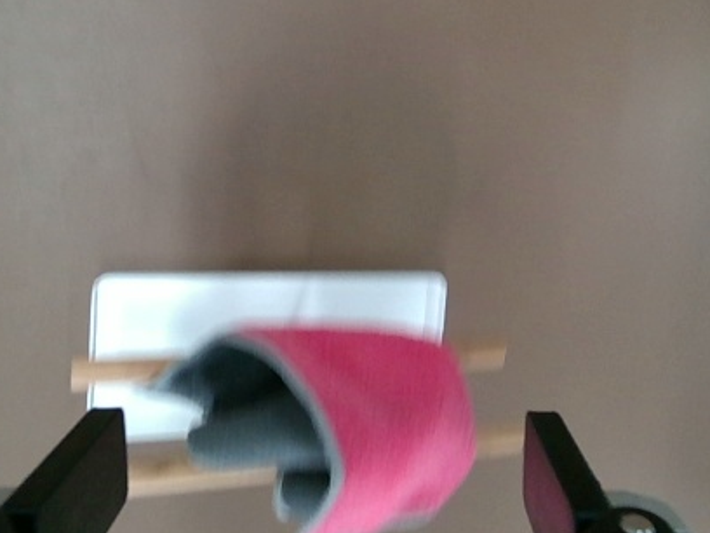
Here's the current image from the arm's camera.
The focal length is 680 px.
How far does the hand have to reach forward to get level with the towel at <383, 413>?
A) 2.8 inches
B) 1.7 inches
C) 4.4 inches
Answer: C
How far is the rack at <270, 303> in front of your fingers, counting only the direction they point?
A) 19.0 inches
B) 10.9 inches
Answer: B
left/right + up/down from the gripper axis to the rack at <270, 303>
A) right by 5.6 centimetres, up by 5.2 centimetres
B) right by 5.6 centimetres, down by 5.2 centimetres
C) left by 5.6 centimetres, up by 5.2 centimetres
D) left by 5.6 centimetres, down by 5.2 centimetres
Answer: D
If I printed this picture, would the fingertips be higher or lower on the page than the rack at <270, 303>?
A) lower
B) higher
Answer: A
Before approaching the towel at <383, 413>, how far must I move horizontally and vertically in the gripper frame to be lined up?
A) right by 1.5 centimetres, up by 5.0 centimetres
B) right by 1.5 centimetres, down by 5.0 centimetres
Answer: B
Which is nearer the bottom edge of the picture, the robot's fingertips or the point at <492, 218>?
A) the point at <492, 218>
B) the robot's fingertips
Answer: B
